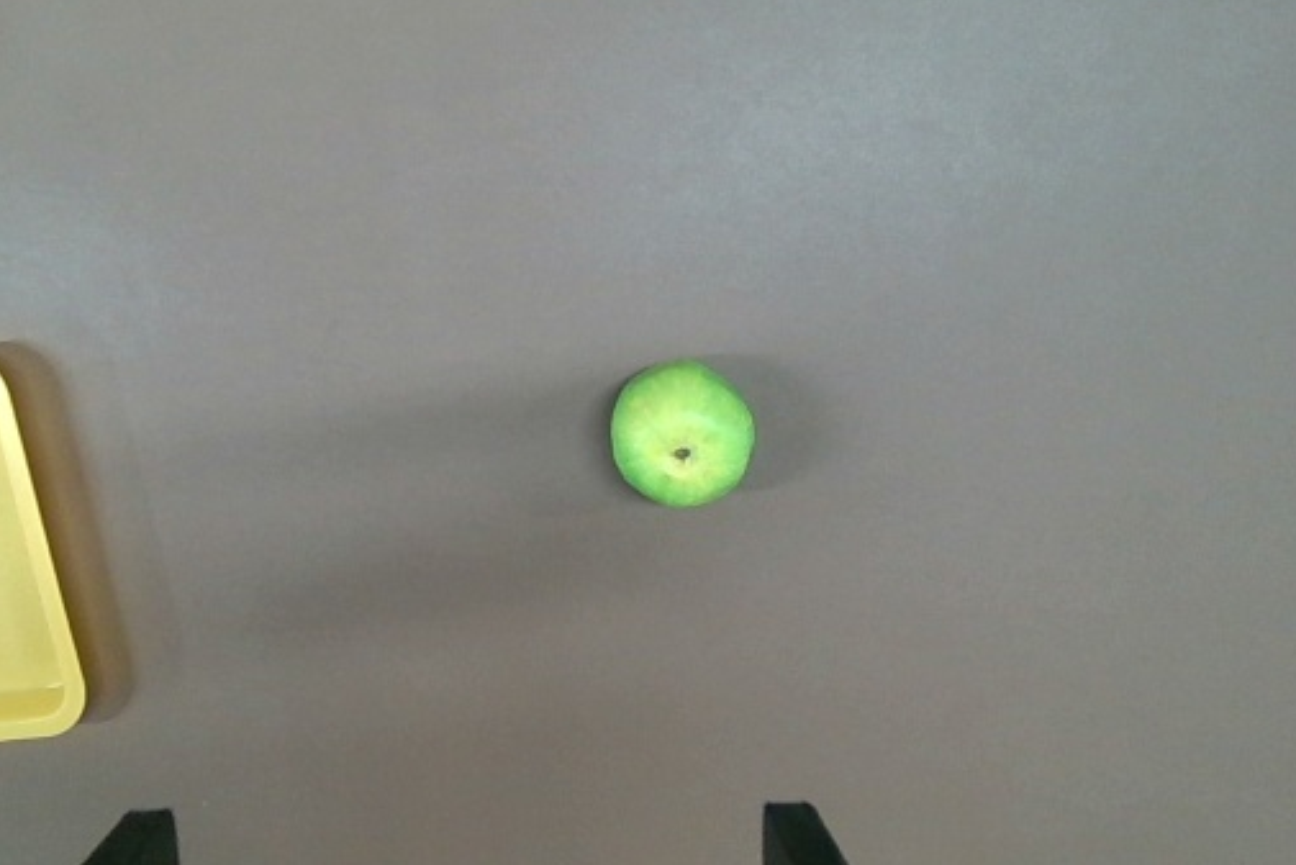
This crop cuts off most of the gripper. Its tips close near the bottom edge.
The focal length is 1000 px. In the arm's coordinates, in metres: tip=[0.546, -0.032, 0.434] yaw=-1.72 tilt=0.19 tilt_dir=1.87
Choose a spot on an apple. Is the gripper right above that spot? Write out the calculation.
Apple: at (681, 427)
Going straight down, the gripper lands at: (632, 437)
Gap right in the image ≈ 0.025 m
Gap up in the image ≈ 0.007 m
Image right, in the arm's axes = (cos(yaw), sin(yaw)) = (cos(-1.72), sin(-1.72)) = (-0.149, -0.989)
Image up, in the arm's axes = (-sin(yaw), cos(yaw)) = (0.989, -0.149)
Move = gap right * image right + gap up * image up = 0.025 * (-0.149, -0.989) + 0.007 * (0.989, -0.149) = (0.003, -0.026) m
Target = tip + move = (0.546, -0.032) + (0.003, -0.026) = (0.549, -0.058) m
Distance to move = sqrt(0.003^2 + (-0.026)^2) = 0.026 m
Lined up (within 0.02 m)? 0.026 >= 0.02, so no
